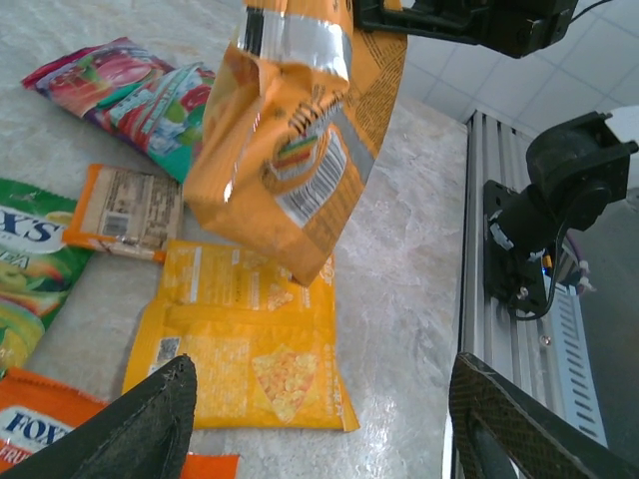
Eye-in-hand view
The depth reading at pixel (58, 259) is 25.6 cm.
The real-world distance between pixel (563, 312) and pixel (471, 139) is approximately 31.6 cm.
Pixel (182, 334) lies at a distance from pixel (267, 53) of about 17.9 cm.
